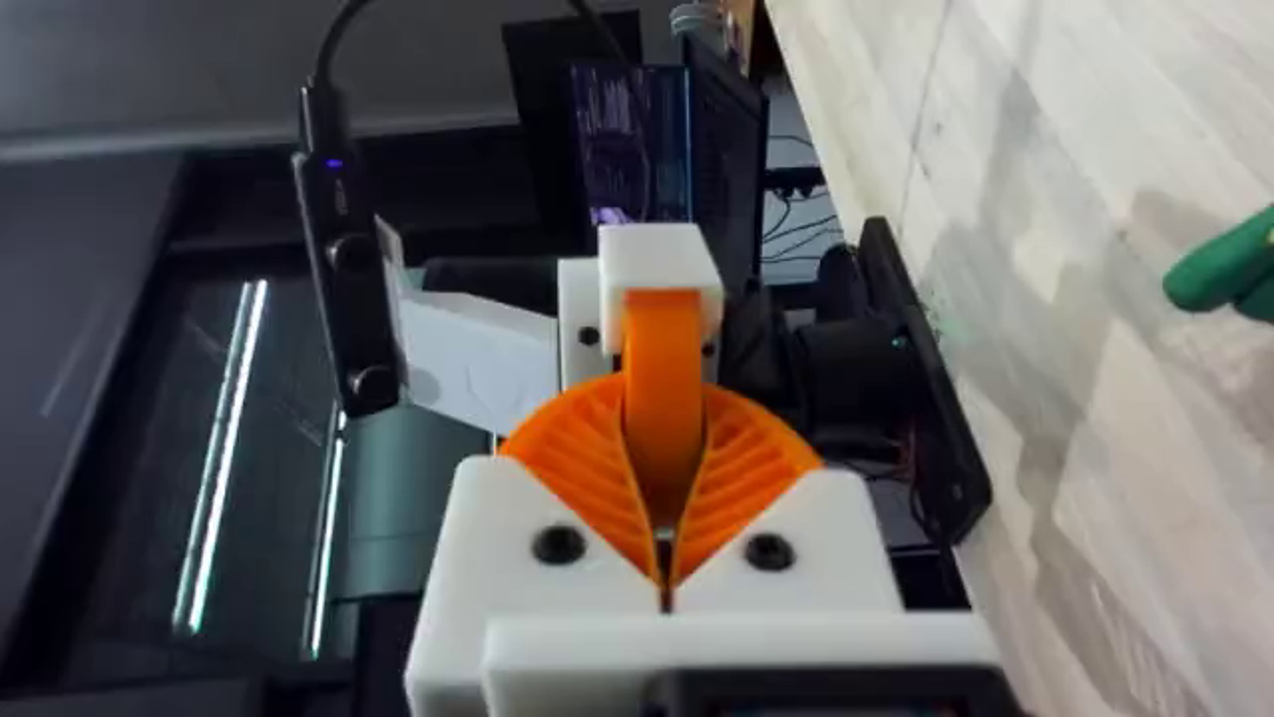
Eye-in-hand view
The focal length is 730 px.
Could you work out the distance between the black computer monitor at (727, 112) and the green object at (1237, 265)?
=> 88.3cm
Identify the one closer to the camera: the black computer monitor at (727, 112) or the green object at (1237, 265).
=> The green object
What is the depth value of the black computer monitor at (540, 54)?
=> 179.6cm
